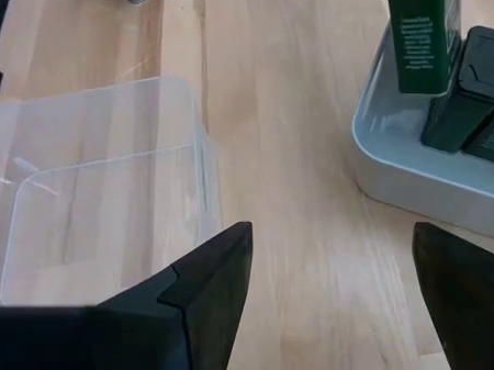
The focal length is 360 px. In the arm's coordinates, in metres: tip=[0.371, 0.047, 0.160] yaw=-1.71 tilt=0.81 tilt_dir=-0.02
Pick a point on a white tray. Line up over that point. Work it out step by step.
White tray: pixel (455, 188)
Where the gripper would land: (341, 297)
Error right in the picture ≈ 0.073 m
Error up in the picture ≈ 0.056 m
Picture right, in the arm's axes = (cos(yaw), sin(yaw)) = (cos(-1.71), sin(-1.71)) = (-0.139, -0.990)
Picture up, in the arm's axes = (-sin(yaw), cos(yaw)) = (0.990, -0.139)
Move = error right · picture right + error up · picture up = 0.073 · (-0.139, -0.990) + 0.056 · (0.990, -0.139) = (0.045, -0.080) m
Target = tip + move = (0.371, 0.047) + (0.045, -0.080) = (0.416, -0.033) m
Distance to move = √(0.045² + (-0.080)²) = 0.092 m
Lined up before moving (within 0.02 m)? 0.092 ≥ 0.02, so no
